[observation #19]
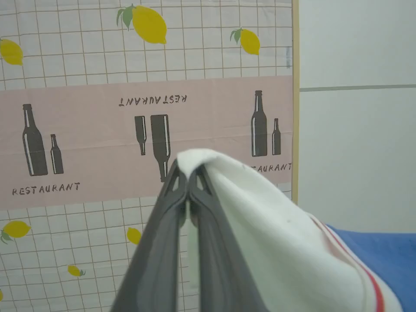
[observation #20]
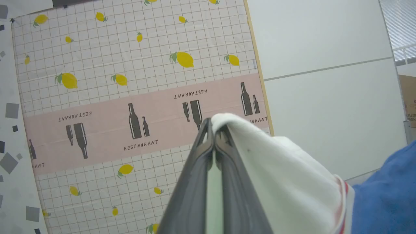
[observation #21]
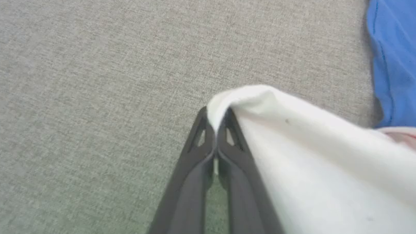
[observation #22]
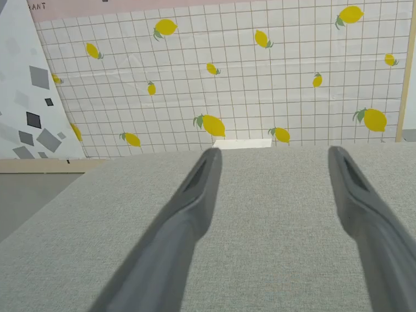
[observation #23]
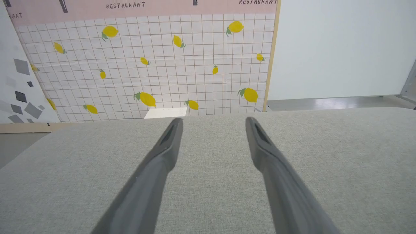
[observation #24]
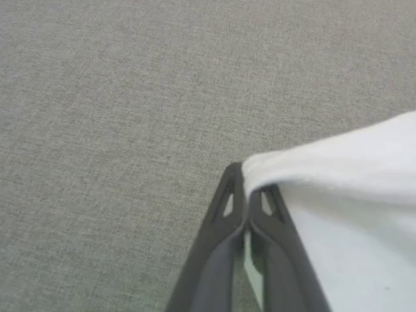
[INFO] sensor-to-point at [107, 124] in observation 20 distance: 79.6 centimeters
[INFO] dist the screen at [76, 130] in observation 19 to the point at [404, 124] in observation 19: 126.6 centimeters
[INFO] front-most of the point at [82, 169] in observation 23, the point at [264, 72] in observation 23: the point at [82, 169] in observation 23
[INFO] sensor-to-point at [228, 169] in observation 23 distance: 24.4 centimeters
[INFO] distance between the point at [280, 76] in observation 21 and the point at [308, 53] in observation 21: 2.7 centimeters
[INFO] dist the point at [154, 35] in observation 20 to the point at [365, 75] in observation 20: 149.7 centimeters
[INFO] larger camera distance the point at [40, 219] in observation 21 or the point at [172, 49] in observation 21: the point at [172, 49] in observation 21
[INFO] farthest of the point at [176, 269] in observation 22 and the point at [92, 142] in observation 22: the point at [92, 142] in observation 22
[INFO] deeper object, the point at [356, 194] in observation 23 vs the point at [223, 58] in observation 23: the point at [223, 58] in observation 23
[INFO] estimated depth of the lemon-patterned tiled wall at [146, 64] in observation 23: 82.1 centimeters
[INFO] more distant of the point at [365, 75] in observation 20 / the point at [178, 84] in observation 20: the point at [365, 75] in observation 20
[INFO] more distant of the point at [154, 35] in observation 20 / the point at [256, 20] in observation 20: the point at [256, 20] in observation 20
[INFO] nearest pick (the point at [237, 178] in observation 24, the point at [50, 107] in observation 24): the point at [237, 178] in observation 24
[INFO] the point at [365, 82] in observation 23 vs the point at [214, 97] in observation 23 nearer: the point at [214, 97] in observation 23
